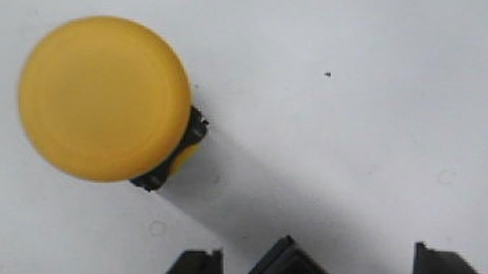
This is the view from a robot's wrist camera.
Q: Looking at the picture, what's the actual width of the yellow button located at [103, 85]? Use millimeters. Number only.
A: 38
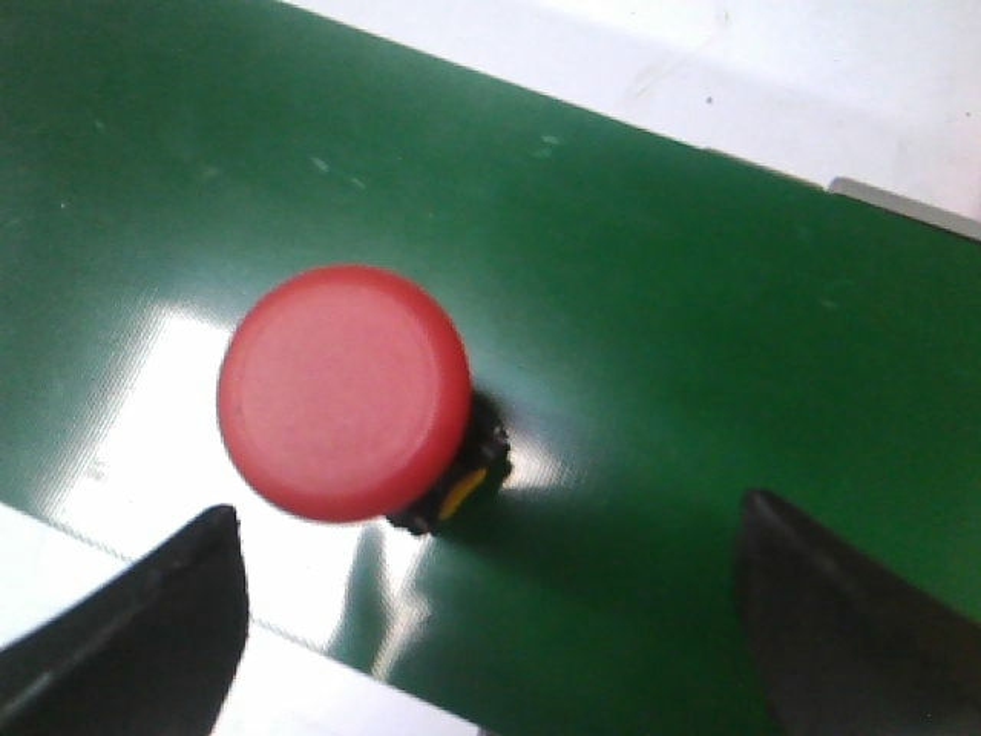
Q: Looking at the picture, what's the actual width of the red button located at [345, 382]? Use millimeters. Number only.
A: 36
